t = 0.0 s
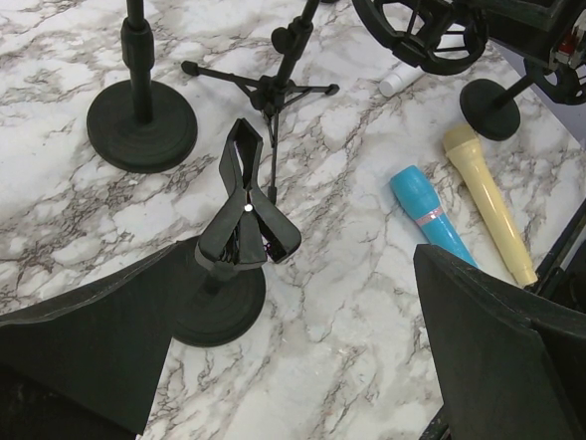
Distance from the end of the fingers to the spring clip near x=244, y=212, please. 58 millimeters
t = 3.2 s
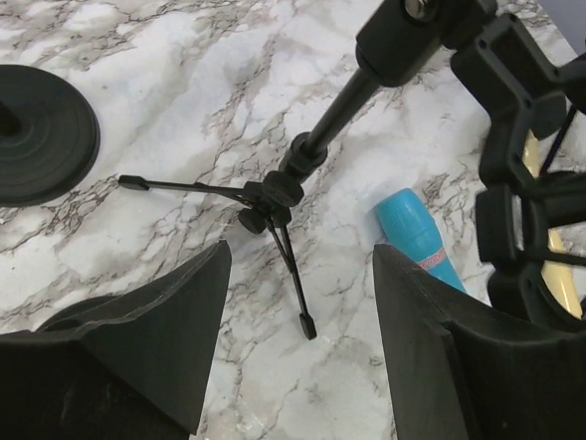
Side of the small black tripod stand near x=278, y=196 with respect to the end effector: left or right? left
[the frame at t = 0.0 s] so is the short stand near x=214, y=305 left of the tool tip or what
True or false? true
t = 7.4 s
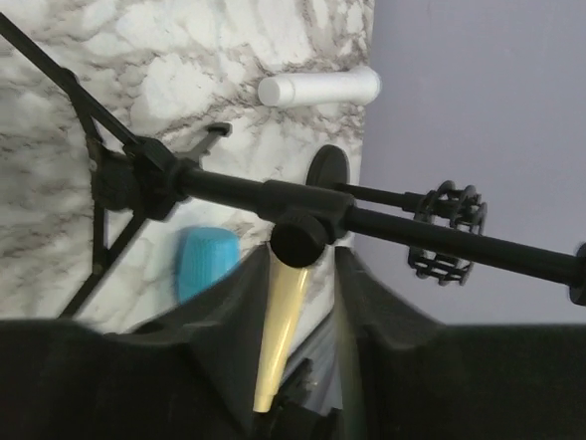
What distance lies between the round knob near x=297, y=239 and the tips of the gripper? 16 millimeters
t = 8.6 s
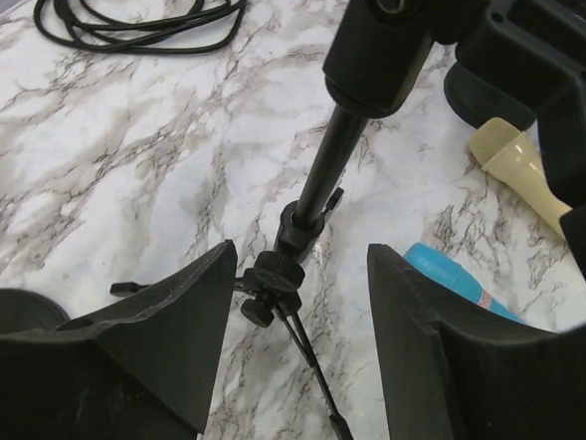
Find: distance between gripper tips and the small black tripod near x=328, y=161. 39 millimeters
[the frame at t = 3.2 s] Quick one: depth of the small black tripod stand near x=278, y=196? 197 millimeters
